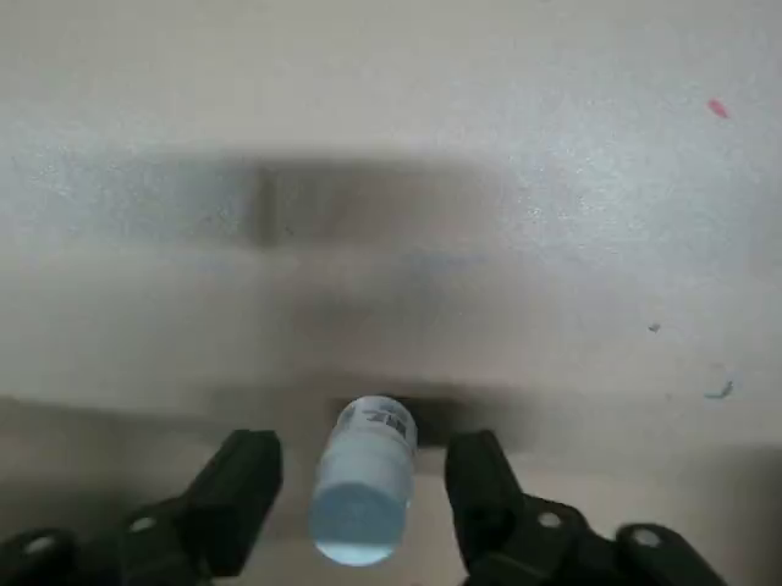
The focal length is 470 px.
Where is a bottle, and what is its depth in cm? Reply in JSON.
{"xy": [362, 495], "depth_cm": 13.4}
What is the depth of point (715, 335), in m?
0.174
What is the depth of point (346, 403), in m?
0.190
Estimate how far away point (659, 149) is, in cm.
16.2
